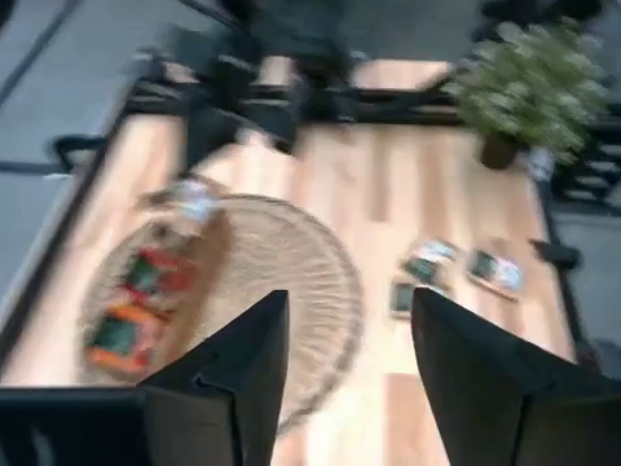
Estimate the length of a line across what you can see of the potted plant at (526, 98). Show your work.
Actual span ~ 15.6 cm
Endpoints: (518, 25), (532, 146)
Apparent span = sqrt((532 - 518)**2 + (146 - 25)**2) = 122 px
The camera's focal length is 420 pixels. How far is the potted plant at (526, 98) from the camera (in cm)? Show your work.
Distance = focal length * actual span / apparent span = 420 * 15.6 / 122 = 53.7 cm
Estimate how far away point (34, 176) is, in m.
1.737
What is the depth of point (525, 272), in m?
0.582
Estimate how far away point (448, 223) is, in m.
0.631
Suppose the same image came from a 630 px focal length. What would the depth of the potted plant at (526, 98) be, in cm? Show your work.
Distance = focal length * actual span / apparent span = 630 * 15.6 / 122 = 80.6 cm
